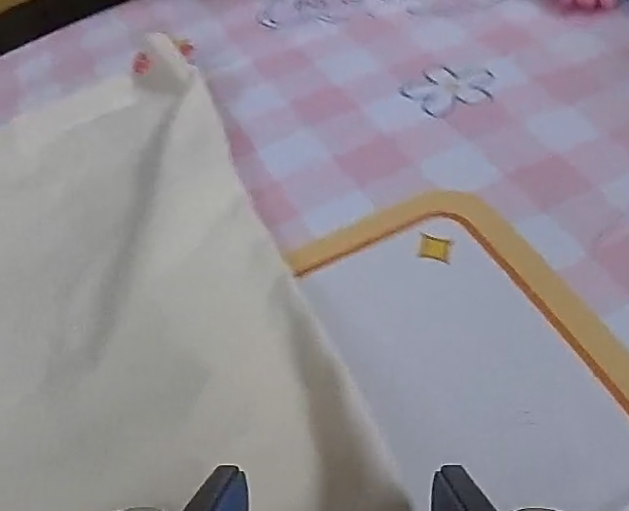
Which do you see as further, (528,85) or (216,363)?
(528,85)

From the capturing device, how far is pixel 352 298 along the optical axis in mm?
250

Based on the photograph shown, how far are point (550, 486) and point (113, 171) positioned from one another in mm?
237

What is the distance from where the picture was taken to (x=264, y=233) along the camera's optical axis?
0.277 metres

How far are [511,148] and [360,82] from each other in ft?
0.296

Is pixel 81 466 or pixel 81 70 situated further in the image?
pixel 81 70

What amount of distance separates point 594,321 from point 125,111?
0.850 feet

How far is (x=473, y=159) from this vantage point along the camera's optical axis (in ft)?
0.956

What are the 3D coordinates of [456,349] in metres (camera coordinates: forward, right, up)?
(0.227, 0.045, -0.030)

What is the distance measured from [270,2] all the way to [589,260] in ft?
0.924

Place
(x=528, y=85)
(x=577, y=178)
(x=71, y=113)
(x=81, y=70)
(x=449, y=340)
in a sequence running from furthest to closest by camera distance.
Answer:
1. (x=81, y=70)
2. (x=71, y=113)
3. (x=528, y=85)
4. (x=577, y=178)
5. (x=449, y=340)

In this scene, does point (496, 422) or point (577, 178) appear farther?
point (577, 178)

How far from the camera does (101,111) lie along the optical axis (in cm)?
37.5

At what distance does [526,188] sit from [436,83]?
0.088 metres

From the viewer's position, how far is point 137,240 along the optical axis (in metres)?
0.292

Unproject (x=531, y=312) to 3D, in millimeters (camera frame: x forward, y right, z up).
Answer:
(232, 72, -18)

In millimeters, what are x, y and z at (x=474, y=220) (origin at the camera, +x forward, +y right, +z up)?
(267, 59, 13)

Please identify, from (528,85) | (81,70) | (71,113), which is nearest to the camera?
(528,85)

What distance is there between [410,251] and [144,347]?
0.331 feet

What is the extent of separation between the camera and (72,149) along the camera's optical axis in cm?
35.3

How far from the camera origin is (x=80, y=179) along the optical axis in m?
0.331

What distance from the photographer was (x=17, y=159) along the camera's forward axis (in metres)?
0.360

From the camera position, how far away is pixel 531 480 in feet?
0.623
